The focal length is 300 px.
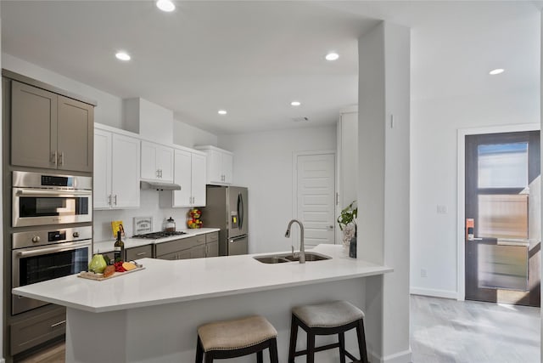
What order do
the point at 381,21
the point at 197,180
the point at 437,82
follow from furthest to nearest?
the point at 197,180
the point at 437,82
the point at 381,21

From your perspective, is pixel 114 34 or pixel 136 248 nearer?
pixel 114 34

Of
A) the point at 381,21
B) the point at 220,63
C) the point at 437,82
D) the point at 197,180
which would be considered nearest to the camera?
the point at 381,21

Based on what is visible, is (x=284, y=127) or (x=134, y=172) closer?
(x=134, y=172)

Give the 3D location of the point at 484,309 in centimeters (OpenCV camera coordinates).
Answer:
(256, 153, 356)

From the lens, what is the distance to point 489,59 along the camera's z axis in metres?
2.85

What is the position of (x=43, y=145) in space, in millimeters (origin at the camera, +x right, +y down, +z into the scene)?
(-1964, -307, 2549)

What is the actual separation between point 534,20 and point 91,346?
12.3 ft

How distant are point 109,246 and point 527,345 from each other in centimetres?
426

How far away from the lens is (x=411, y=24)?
229 centimetres

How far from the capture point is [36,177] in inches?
98.3

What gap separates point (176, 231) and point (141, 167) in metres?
1.24

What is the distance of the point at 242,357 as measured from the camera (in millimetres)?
2012

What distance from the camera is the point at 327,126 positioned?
5523mm

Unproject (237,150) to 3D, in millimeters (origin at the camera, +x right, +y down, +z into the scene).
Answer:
(-696, -634, 6137)

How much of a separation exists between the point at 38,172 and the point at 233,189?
316 centimetres

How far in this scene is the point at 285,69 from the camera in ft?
10.0

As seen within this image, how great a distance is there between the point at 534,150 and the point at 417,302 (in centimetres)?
238

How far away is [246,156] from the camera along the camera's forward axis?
6066mm

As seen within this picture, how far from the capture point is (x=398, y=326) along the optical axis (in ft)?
7.57

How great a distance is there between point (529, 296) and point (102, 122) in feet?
18.6

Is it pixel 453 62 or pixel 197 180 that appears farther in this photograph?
pixel 197 180

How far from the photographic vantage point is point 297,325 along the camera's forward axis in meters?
1.99
